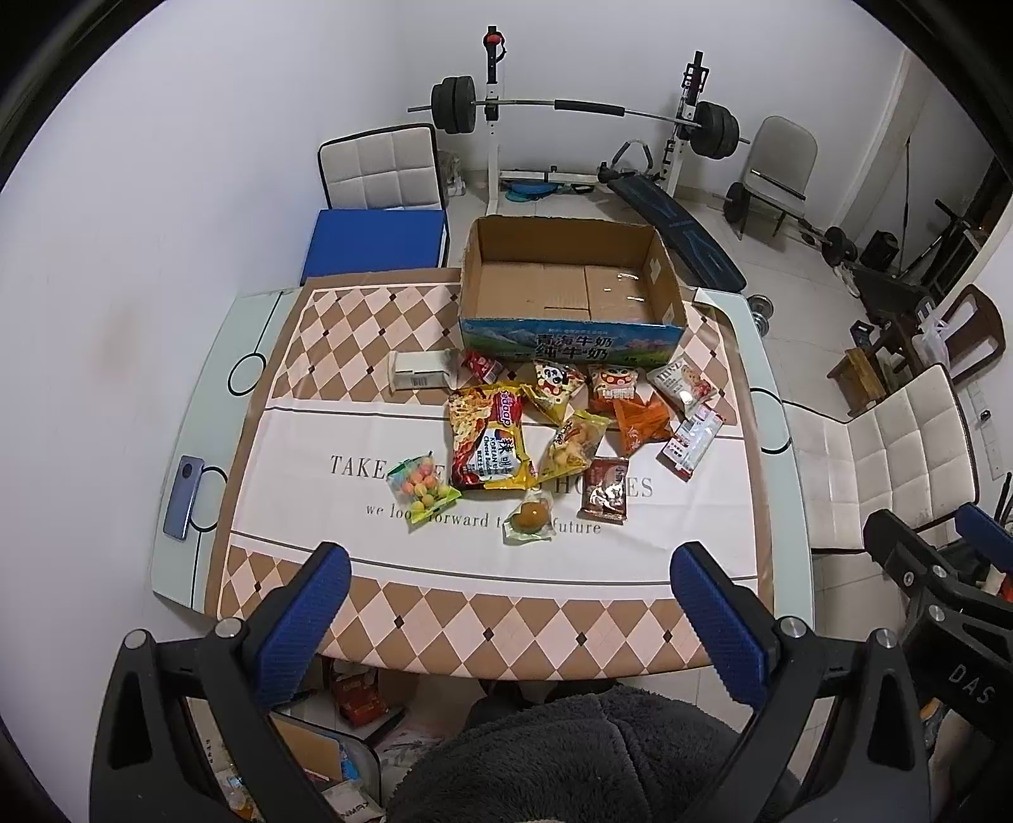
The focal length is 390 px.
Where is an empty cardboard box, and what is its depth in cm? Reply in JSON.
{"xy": [570, 279], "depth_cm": 67.1}
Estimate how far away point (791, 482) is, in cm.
50.5
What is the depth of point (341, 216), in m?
1.039
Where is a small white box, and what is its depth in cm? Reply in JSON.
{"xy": [421, 371], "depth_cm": 58.3}
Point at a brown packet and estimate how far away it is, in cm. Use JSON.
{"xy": [606, 491], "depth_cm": 50.8}
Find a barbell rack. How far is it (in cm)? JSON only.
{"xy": [589, 107], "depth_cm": 130.2}
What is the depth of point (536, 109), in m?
1.534
